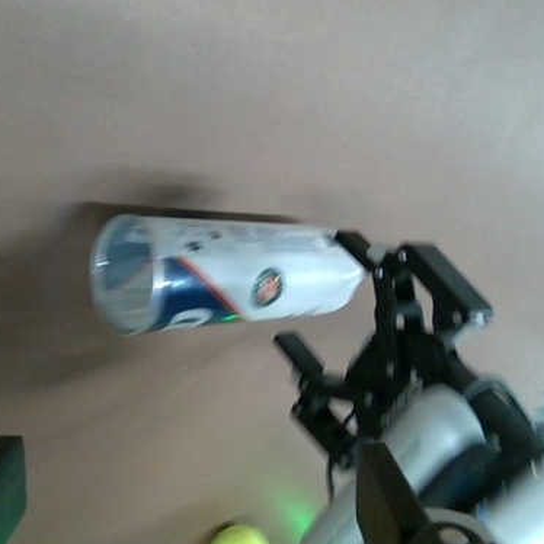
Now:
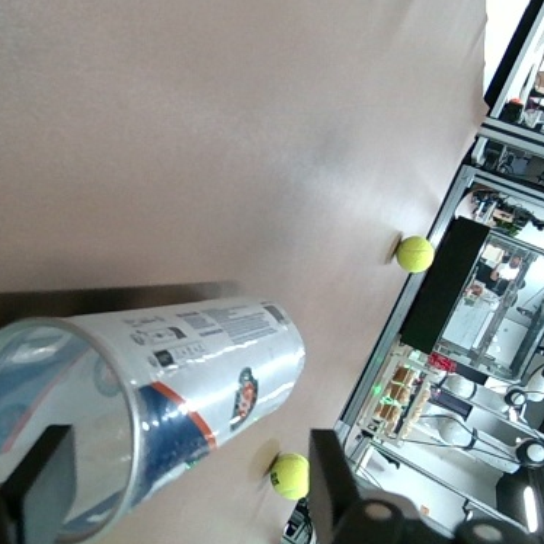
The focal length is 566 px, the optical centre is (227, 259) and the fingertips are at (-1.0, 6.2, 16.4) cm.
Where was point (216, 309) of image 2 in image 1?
[268, 228]
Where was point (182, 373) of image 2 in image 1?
[205, 257]
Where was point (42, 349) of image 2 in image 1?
[143, 235]
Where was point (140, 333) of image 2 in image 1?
[184, 231]
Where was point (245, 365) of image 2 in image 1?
[268, 267]
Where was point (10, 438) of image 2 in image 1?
[121, 283]
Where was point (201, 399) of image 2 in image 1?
[217, 277]
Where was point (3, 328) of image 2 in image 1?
[112, 218]
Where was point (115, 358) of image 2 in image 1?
[156, 240]
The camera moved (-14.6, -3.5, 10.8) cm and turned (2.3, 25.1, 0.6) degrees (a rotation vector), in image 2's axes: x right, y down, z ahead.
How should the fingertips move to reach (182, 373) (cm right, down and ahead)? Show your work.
Match in image 1: (205, 257)
Lens distortion: small
Without the rotation = (205, 257) rotated by (-2.3, -25.1, -0.6) degrees = (-66, 283)
Shift in x = -66 - 182 = -248 px
Pixels from centre = -66 - 227 = -293 px
Depth = (focal length * move right - pixels from centre * move ahead) / shift = (566 * (-14.6) - (-293) * 10.8) / (-248) = (-8263.6 - (-3164.4)) / (-248) = -5099.2 / (-248) = 20.6 cm
Right of the camera = (x - centre x) * depth / focal length = (182 - 227) * 20.6 / 566 = -1.6 cm
Down from the camera = (y - centre y) * depth / focal length = (373 - 259) * 20.6 / 566 = 4.1 cm
From the fingertips = (right, down, depth) - fingertips = (-1.6, 4.1, 20.6) - (-1.0, 6.2, 16.4) = (-0.6, -2.1, 4.2) cm
Between the fingers? no
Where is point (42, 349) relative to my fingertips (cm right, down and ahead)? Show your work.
Match in image 1: (143, 235)
Lens distortion: small
Without the rotation = (143, 235) rotated by (-2.3, -25.1, -0.6) degrees = (-148, 258)
Shift in x = -148 - 42 = -190 px
Pixels from centre = -148 - 227 = -375 px
Depth = (focal length * move right - pixels from centre * move ahead) / shift = (566 * (-14.6) - (-375) * 10.8) / (-190) = (-8263.6 - (-4050)) / (-190) = -4213.6 / (-190) = 22.2 cm
Right of the camera = (x - centre x) * depth / focal length = (42 - 227) * 22.2 / 566 = -7.3 cm
Down from the camera = (y - centre y) * depth / focal length = (349 - 259) * 22.2 / 566 = 3.5 cm
From the fingertips = (right, down, depth) - fingertips = (-7.3, 3.5, 22.2) - (-1.0, 6.2, 16.4) = (-6.3, -2.7, 5.8) cm
Between the fingers? no
